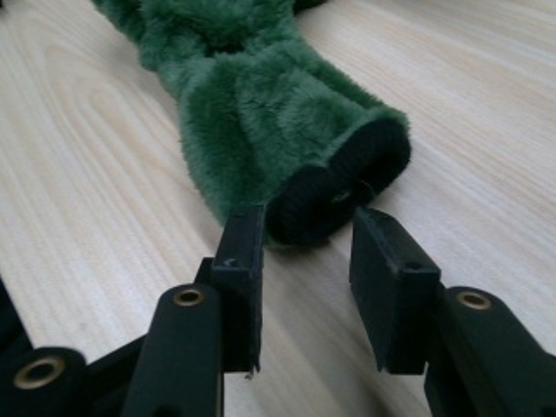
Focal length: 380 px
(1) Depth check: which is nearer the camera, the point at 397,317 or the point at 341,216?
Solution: the point at 397,317
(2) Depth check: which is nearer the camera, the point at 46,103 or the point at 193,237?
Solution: the point at 193,237
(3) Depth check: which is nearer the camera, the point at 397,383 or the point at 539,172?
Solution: the point at 397,383
